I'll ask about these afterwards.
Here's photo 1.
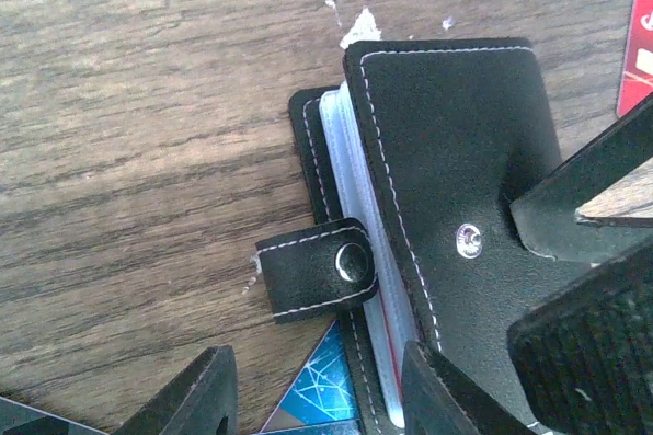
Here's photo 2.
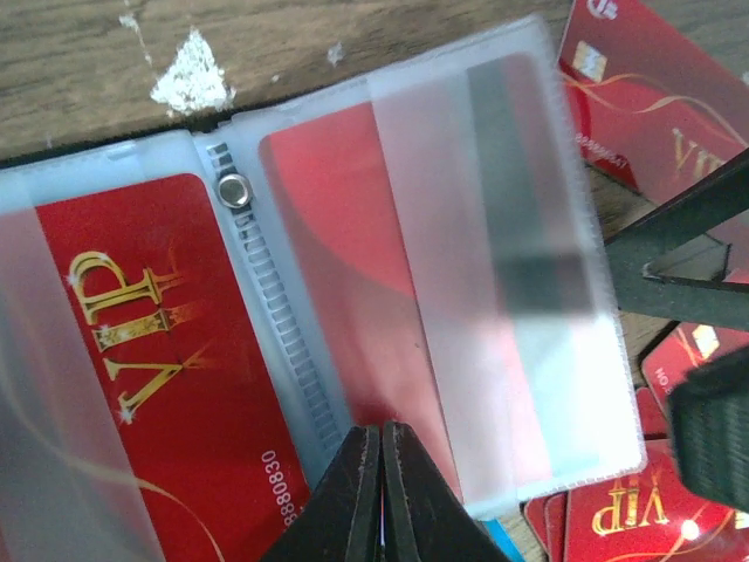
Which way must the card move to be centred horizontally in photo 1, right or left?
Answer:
left
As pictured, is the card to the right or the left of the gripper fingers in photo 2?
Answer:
left
